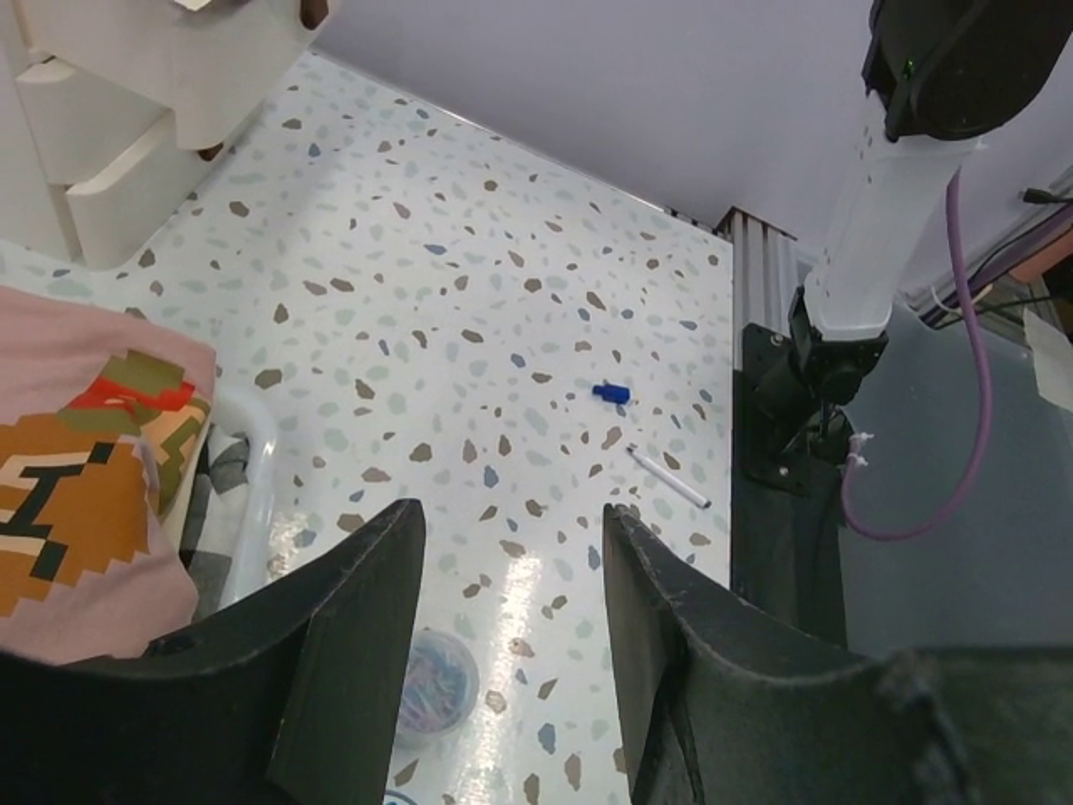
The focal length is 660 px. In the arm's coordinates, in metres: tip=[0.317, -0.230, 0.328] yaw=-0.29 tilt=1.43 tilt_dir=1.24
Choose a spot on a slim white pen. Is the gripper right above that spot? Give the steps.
Slim white pen: pixel (646, 462)
Going straight down, the gripper lands at: (359, 719)
Gap right in the picture ≈ 0.214 m
Gap up in the picture ≈ 0.218 m
Picture right, in the arm's axes = (cos(yaw), sin(yaw)) = (cos(-0.29), sin(-0.29)) = (0.958, -0.286)
Picture up, in the arm's axes = (-sin(yaw), cos(yaw)) = (0.286, 0.958)
Move = gap right × picture right + gap up × picture up = 0.214 × (0.958, -0.286) + 0.218 × (0.286, 0.958) = (0.267, 0.148) m
New position = tip + move = (0.317, -0.230) + (0.267, 0.148) = (0.584, -0.082) m
Length of the move = √(0.267² + 0.148²) = 0.305 m
Lined up (within 0.02 m)? 0.305 ≥ 0.02, so no
